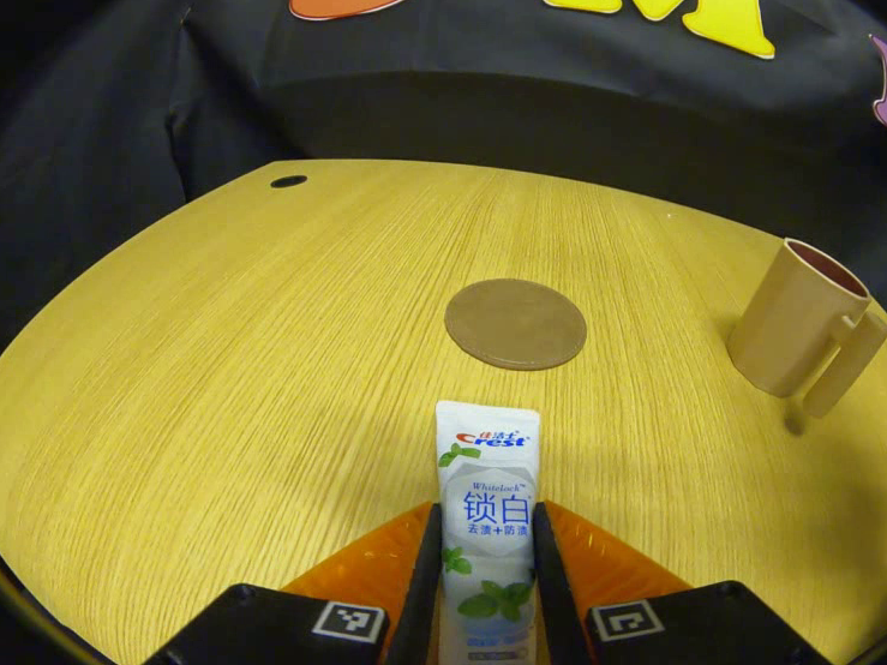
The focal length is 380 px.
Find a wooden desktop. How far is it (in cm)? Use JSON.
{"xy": [208, 372], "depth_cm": 21.0}
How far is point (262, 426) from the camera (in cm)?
18.8
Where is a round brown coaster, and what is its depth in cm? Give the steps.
Pixel: (515, 324)
Edge pixels: (445, 310), (586, 339)
Size in the image = sqrt((586 - 445)^2 + (339 - 310)^2) = 144 px
Physical size: about 10.7 cm
Depth = focal length * physical size / size in the image = 380 * 10.7 / 144 = 28.2 cm
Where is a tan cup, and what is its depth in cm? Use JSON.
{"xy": [801, 318], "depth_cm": 21.4}
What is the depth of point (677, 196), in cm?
54.1
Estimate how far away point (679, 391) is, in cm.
24.5
